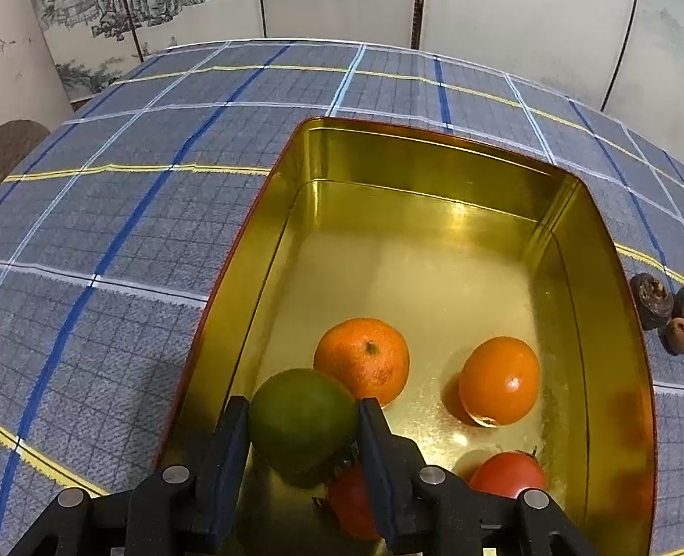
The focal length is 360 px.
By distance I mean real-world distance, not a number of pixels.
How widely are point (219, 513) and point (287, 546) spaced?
0.066 m

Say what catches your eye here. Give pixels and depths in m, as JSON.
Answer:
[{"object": "round green fruit", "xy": [303, 423], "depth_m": 0.098}, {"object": "open gold tin", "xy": [591, 246], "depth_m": 0.165}]

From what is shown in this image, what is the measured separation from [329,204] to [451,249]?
0.253 ft

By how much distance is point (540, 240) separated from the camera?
21.1 cm

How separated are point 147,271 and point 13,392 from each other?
11.2 cm

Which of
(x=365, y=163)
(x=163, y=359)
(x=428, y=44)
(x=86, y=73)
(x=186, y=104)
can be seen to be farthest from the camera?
(x=86, y=73)

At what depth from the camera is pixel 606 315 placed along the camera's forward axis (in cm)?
14.4

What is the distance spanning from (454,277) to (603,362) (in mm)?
93

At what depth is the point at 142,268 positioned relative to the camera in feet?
0.600

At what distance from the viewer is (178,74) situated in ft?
1.228

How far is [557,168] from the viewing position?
7.10 inches

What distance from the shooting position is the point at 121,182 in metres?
0.233

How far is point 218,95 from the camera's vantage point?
12.60 inches

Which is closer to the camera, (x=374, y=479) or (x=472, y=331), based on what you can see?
(x=374, y=479)

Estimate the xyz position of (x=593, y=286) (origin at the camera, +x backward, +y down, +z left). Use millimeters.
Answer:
(-160, 1, -138)

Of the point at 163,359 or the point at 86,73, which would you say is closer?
the point at 163,359

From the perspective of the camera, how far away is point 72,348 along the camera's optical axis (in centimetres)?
15.0

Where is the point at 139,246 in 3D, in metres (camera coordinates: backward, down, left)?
(-0.193, -0.022, 0.123)
